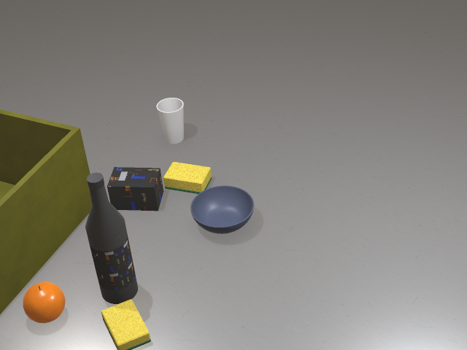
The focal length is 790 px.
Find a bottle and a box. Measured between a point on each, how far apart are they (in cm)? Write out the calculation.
Bottle: at (109, 246), depth ≈ 150.9 cm
Box: at (136, 188), depth ≈ 179.1 cm
Offset across the image ≈ 10.6 cm
Depth offset = 179.1 - 150.9 = 28.2 cm
Distance = sqrt(offset across the image^2 + depth offset^2) = sqrt(10.6^2 + 28.2^2) = 30.1 cm
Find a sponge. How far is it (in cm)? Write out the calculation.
Pixel: (125, 326)
Opposite edges: (110, 333), (142, 318)
Size in the image = sqrt((142 - 110)^2 + (333 - 318)^2) = 35 px
Actual size ≈ 6.7 cm
Distance = focal length * actual size / size in the image = 790 * 6.7 / 35 = 151.2 cm
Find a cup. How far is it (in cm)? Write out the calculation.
Pixel: (171, 119)
Opposite edges: (170, 98), (170, 143)
Size in the image = 143 - 98 = 45 px
Actual size ≈ 11.5 cm
Distance = focal length * actual size / size in the image = 790 * 11.5 / 45 = 201.9 cm
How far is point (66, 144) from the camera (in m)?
1.692
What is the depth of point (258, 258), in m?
1.687
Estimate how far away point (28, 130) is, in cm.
178.5
